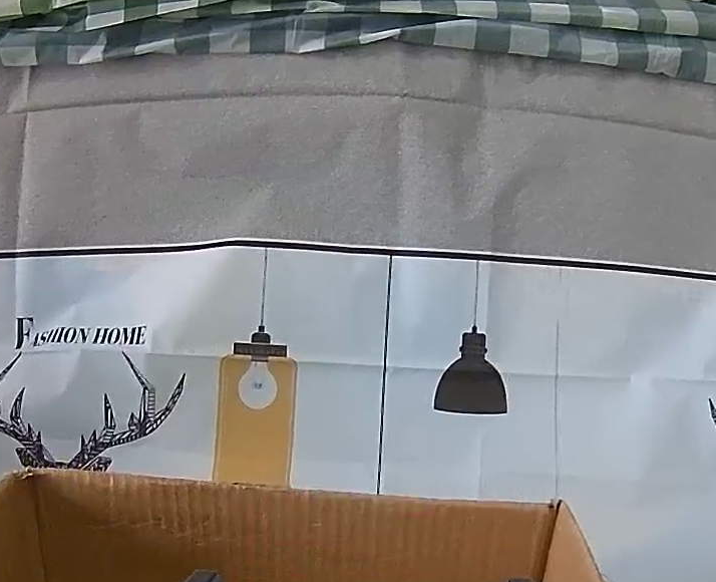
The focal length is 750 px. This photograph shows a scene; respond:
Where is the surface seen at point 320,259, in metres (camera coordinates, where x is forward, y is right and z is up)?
(0.589, -0.029, 0.025)

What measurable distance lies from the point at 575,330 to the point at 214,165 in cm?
31.7

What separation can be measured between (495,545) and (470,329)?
0.262 meters

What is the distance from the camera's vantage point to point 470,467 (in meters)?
0.560

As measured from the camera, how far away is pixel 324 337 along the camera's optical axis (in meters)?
0.584

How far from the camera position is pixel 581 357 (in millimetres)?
577

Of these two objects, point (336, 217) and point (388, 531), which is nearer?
point (388, 531)

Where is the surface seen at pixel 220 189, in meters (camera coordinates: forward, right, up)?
(0.595, -0.110, 0.084)

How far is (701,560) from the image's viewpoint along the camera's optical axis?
49.4 cm

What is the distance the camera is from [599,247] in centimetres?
58.8

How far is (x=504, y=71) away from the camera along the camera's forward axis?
59.8 cm

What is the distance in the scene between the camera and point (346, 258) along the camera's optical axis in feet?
1.934

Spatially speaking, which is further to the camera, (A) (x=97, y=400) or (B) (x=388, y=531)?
(A) (x=97, y=400)

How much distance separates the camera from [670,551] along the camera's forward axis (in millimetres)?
504

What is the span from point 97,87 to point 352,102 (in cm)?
21.4

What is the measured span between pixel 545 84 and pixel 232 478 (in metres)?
0.407

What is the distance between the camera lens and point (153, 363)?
1.870ft

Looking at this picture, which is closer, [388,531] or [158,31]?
[388,531]

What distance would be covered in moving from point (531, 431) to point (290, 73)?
0.344m

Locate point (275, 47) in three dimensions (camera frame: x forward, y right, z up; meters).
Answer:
(0.591, -0.067, 0.201)

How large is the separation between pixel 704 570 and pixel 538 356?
21.2 centimetres
